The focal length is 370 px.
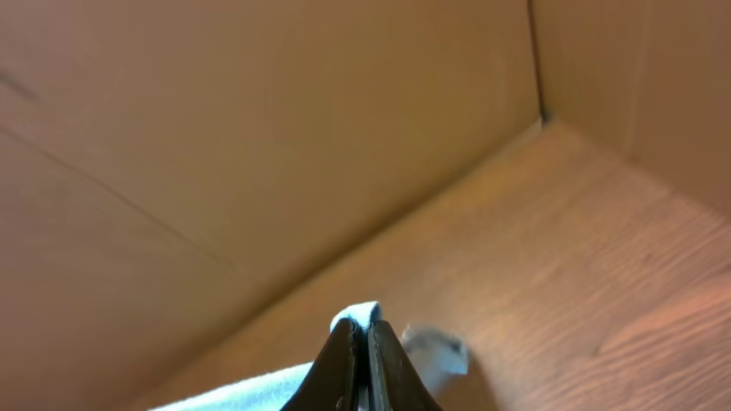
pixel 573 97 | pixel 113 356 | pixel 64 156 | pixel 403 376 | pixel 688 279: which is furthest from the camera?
pixel 113 356

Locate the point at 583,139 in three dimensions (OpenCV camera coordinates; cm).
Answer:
(41.7, -12.1, 69.5)

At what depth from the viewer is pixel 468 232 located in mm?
697

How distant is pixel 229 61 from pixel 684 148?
62.2 cm

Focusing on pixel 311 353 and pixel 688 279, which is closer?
pixel 688 279

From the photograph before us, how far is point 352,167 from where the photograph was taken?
64.3cm

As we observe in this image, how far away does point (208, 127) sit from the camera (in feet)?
1.62

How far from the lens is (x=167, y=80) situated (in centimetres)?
43.8

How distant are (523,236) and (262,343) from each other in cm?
54.5

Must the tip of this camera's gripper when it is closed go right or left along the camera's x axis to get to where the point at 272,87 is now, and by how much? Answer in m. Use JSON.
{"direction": "left", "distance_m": 0.120}

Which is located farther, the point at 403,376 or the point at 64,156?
the point at 64,156

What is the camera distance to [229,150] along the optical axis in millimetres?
527

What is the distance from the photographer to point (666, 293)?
0.50 m

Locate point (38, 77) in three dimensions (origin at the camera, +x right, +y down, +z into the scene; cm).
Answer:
(-33.9, -13.3, 38.4)

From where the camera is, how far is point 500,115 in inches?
28.21

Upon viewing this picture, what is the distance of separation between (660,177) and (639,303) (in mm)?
212

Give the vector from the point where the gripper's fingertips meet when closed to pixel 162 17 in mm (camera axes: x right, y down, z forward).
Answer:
(-216, -237, 303)

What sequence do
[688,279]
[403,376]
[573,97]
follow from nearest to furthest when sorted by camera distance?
[403,376]
[688,279]
[573,97]

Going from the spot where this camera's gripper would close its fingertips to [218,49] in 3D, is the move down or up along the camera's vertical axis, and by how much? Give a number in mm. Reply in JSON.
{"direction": "up", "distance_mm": 220}

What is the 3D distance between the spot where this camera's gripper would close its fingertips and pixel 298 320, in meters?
0.69

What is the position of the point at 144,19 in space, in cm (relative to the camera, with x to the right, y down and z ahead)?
(-23.3, -19.7, 39.3)

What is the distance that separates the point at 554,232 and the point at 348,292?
390 mm

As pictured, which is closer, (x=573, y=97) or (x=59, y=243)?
(x=59, y=243)

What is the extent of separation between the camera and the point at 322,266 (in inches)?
30.67

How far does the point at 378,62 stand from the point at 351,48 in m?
0.05

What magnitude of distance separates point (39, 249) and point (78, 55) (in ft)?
0.92

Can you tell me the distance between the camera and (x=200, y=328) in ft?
2.42
